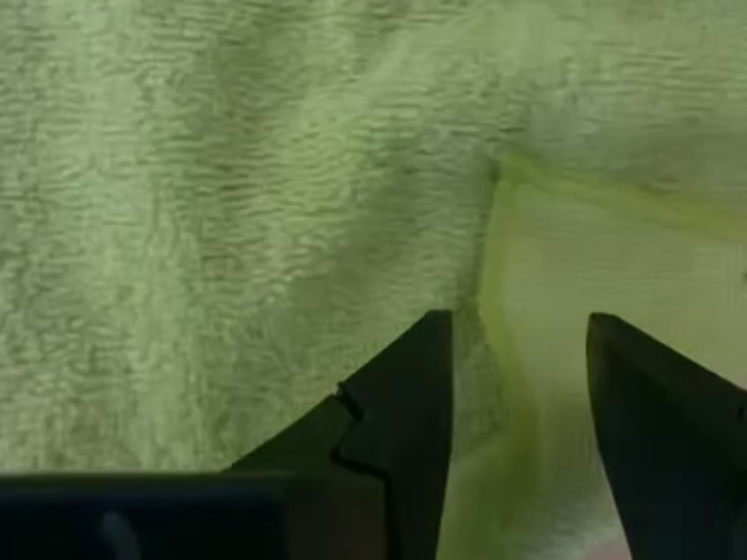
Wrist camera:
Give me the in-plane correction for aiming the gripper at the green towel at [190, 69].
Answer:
left: 2.5 inches and up: 1.6 inches
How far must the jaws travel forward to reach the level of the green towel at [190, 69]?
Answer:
around 1.4 inches
